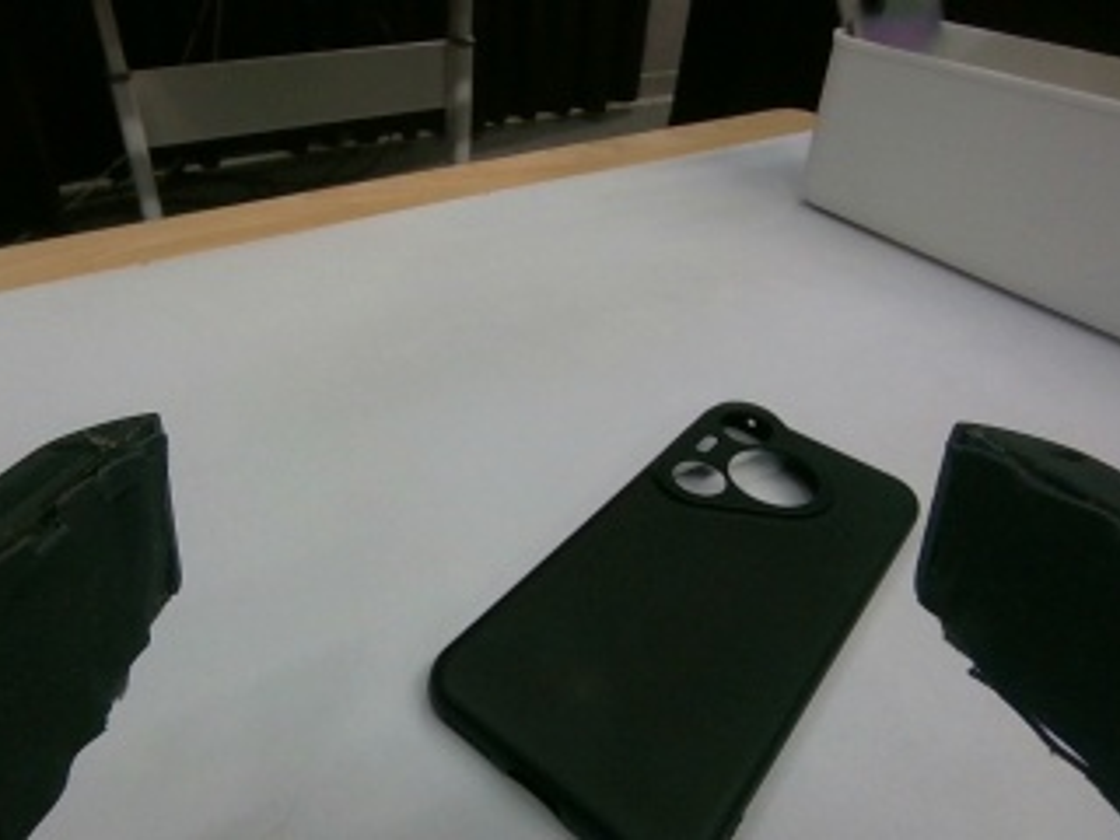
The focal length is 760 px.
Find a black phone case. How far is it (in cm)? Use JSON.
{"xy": [628, 680], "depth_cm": 19.1}
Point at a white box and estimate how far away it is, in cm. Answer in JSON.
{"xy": [1020, 152], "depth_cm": 35.2}
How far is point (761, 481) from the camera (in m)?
0.255
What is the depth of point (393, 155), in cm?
222.6
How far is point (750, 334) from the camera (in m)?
0.342
